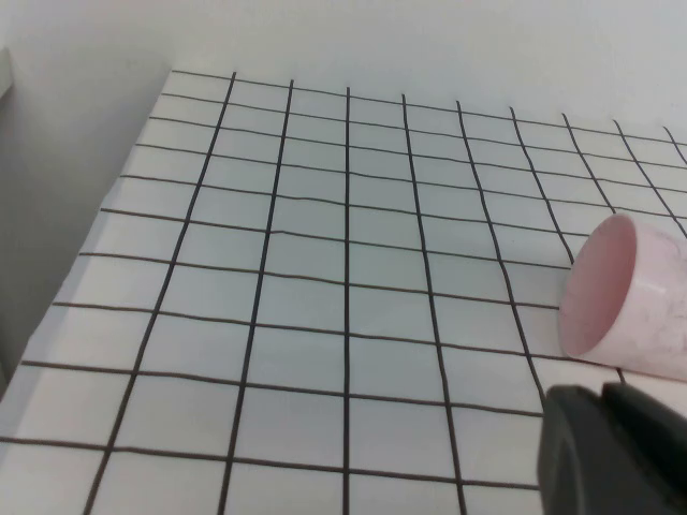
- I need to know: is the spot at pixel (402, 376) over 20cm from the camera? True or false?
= True.
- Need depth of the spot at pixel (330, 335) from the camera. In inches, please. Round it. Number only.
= 10
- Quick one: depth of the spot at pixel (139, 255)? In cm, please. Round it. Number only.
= 26
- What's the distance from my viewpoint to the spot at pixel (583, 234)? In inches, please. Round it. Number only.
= 13
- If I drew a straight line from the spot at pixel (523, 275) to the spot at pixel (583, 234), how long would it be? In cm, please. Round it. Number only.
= 5
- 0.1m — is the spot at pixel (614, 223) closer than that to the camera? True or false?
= False.
